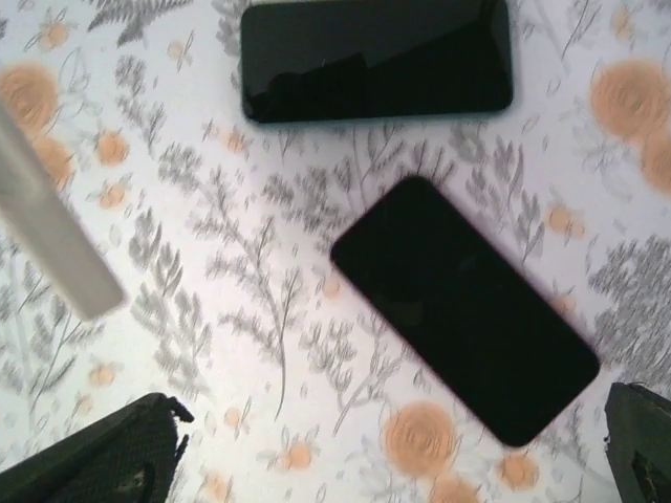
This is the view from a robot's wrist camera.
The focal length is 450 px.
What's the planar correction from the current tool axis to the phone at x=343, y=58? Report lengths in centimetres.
Go 3 centimetres to the left and 6 centimetres up.
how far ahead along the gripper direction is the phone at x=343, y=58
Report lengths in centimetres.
19 centimetres along the approach axis.
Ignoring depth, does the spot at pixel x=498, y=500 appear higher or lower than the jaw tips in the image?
The spot at pixel x=498, y=500 is lower in the image.
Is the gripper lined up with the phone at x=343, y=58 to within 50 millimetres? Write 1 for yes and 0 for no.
0
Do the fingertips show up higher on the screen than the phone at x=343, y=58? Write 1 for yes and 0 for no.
0.
